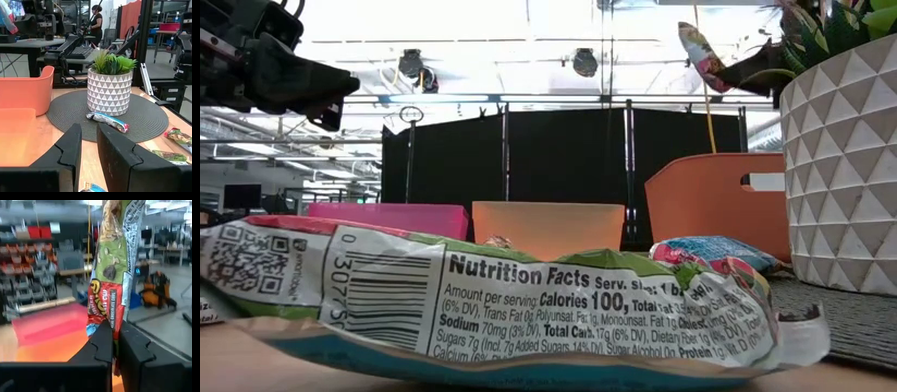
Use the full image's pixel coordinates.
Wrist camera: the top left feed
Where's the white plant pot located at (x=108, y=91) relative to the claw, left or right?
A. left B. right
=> B. right
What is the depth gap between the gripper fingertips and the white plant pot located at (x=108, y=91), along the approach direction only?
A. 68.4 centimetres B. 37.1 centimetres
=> B. 37.1 centimetres
